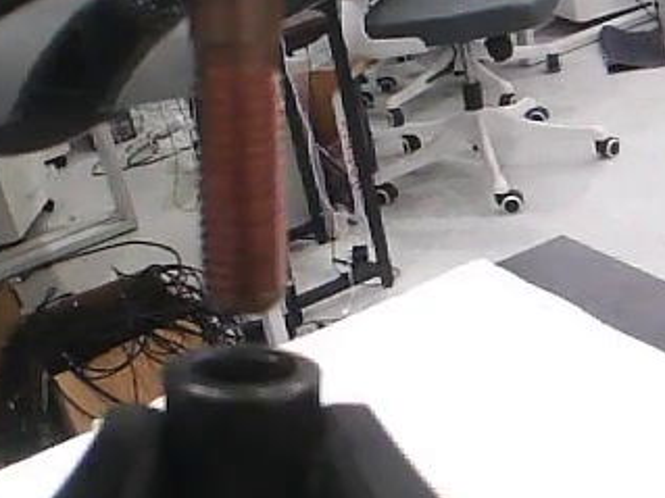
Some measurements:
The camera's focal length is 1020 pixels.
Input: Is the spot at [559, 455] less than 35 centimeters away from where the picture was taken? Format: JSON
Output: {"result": false}
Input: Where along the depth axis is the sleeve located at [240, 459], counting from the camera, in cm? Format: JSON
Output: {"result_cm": 10.4}
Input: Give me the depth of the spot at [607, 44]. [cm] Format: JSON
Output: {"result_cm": 333.5}
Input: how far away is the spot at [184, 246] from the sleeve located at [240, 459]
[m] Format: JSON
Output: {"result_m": 2.596}
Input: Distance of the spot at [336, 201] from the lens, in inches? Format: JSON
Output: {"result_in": 102.3}
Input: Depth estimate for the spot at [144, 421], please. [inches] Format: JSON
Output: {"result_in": 4.4}
